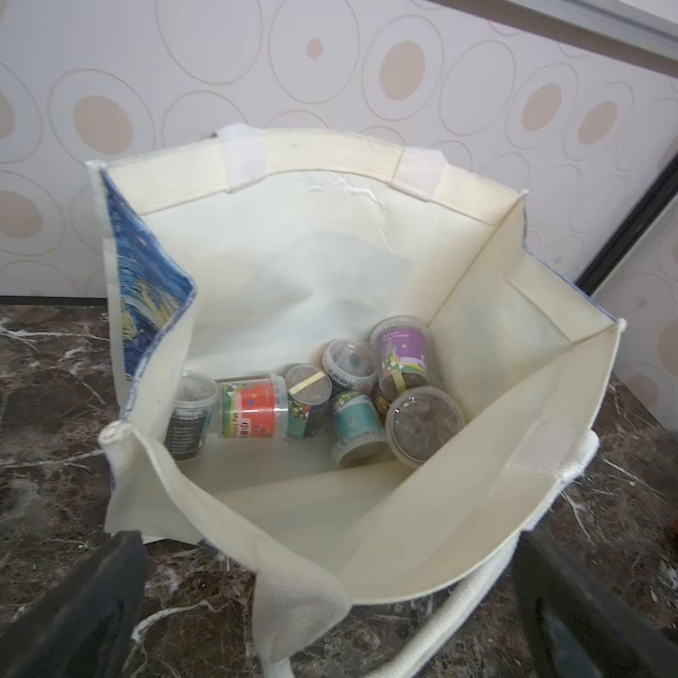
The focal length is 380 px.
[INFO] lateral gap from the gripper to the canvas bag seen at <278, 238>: left 4.3 cm
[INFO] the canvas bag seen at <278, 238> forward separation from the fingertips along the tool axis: 26.6 cm
